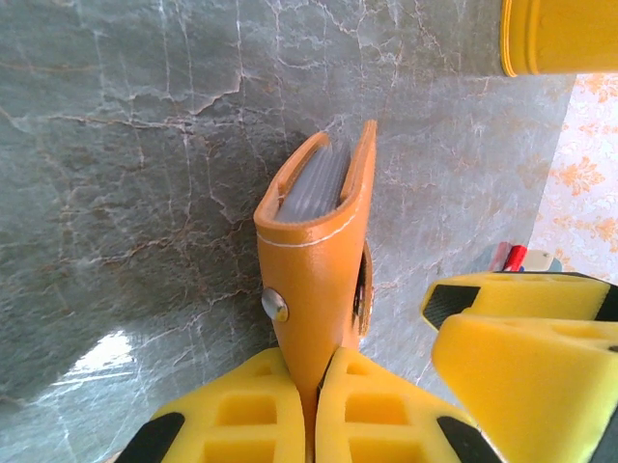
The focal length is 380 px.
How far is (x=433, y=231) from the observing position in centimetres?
24.1

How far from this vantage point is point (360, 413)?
71 millimetres

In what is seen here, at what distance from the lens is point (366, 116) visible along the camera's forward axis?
154mm

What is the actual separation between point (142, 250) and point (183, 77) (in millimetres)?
43

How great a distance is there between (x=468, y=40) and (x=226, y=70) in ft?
0.570

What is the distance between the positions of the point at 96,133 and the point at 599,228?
645 millimetres

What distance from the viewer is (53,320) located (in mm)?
82

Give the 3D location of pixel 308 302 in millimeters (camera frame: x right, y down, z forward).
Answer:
(1, 13, 71)

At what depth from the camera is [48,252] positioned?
0.078m

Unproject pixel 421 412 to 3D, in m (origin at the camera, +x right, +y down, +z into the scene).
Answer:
(0.020, 0.030, 0.064)

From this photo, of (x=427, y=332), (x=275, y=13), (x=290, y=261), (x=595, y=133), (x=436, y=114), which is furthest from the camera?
(x=595, y=133)

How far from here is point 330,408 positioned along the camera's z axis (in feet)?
0.214

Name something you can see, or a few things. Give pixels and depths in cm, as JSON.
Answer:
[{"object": "orange card holder", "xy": [319, 240], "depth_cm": 6.7}]

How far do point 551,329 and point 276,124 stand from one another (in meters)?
0.092

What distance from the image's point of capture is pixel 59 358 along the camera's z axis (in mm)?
84

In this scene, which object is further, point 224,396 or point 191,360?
point 191,360

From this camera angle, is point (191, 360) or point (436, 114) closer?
point (191, 360)

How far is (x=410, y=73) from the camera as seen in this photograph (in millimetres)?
173
